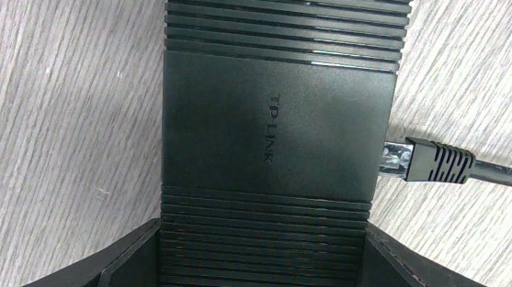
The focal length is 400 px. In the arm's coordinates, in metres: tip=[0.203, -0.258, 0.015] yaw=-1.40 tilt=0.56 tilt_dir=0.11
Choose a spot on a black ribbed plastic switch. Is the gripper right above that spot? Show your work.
Black ribbed plastic switch: pixel (285, 31)
Where the gripper would land: (256, 227)
Error right in the picture ≈ 0.008 m
Error up in the picture ≈ 0.068 m
Picture right, in the arm's axes = (cos(yaw), sin(yaw)) = (cos(-1.40), sin(-1.40)) = (0.170, -0.985)
Picture up, in the arm's axes = (-sin(yaw), cos(yaw)) = (0.985, 0.170)
Move = error right × picture right + error up × picture up = 0.008 × (0.170, -0.985) + 0.068 × (0.985, 0.170) = (0.068, 0.004) m
Target = tip + move = (0.203, -0.258) + (0.068, 0.004) = (0.271, -0.254) m
Distance to move = √(0.068² + 0.004²) = 0.068 m
Lined up (within 0.02 m)? 0.068 ≥ 0.02, so no
